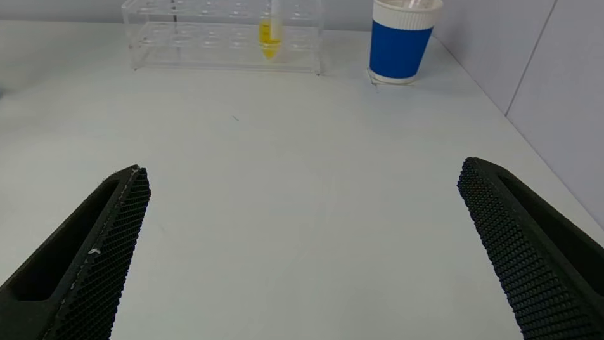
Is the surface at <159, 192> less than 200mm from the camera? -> No.
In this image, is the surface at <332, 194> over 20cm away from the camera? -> Yes.
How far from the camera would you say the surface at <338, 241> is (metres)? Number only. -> 0.297
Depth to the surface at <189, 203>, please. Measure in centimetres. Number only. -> 31.6
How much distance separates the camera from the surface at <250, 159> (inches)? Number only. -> 14.5
